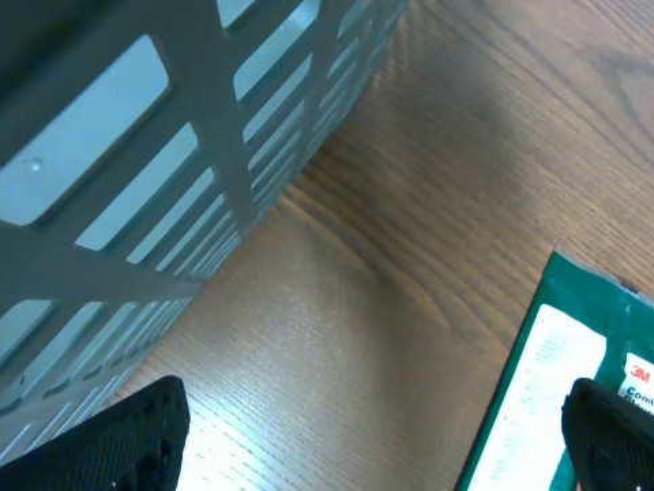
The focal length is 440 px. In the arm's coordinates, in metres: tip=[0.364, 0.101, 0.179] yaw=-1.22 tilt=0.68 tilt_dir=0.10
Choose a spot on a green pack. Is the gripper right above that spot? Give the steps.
Green pack: pixel (597, 334)
Where the gripper would land: (311, 359)
Error right in the picture ≈ 0.194 m
Error up in the picture ≈ 0.016 m
Picture right, in the arm's axes = (cos(yaw), sin(yaw)) = (cos(-1.22), sin(-1.22)) = (0.344, -0.939)
Picture up, in the arm's axes = (-sin(yaw), cos(yaw)) = (0.939, 0.344)
Move = error right × picture right + error up × picture up = 0.194 × (0.344, -0.939) + 0.016 × (0.939, 0.344) = (0.082, -0.177) m
New position = tip + move = (0.364, 0.101) + (0.082, -0.177) = (0.446, -0.076) m
Length of the move = √(0.082² + (-0.177)²) = 0.195 m
Lined up (within 0.02 m)? 0.195 ≥ 0.02, so no
